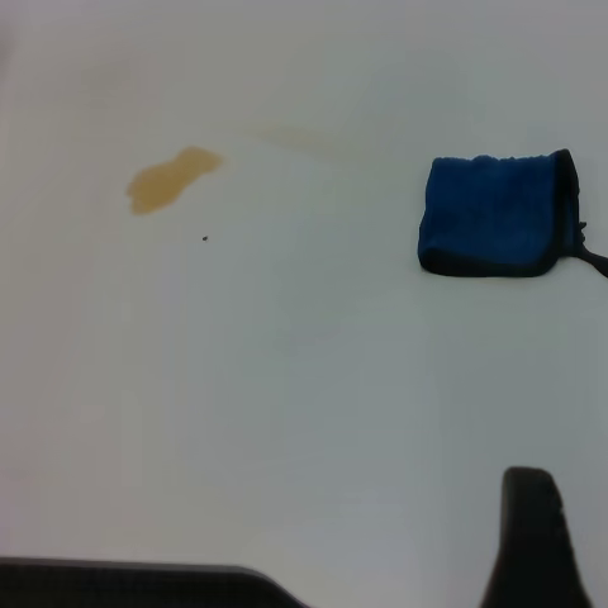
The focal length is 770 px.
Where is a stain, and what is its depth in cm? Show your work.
Position in the image: (158, 184)
Edge pixels: (131, 199), (219, 156)
Size in pixels = √((219 − 131)² + (199 − 156)²) = 98 px
Actual size ≈ 7.8 cm
Distance = focal length × actual size / size in pixels = 770 × 7.8 / 98 = 61.3 cm
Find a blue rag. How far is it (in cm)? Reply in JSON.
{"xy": [502, 215], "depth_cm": 58.4}
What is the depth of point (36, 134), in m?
0.660
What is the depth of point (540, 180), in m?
0.593
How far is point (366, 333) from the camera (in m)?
0.545
